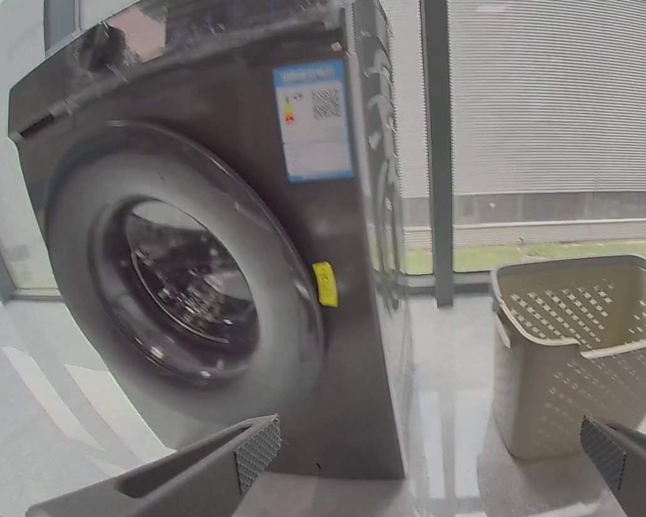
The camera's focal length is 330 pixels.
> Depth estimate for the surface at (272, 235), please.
37.2 cm
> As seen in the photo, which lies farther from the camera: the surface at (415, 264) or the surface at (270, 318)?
the surface at (415, 264)
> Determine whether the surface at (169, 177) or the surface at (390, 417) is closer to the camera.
the surface at (169, 177)
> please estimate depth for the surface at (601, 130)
74.7 cm
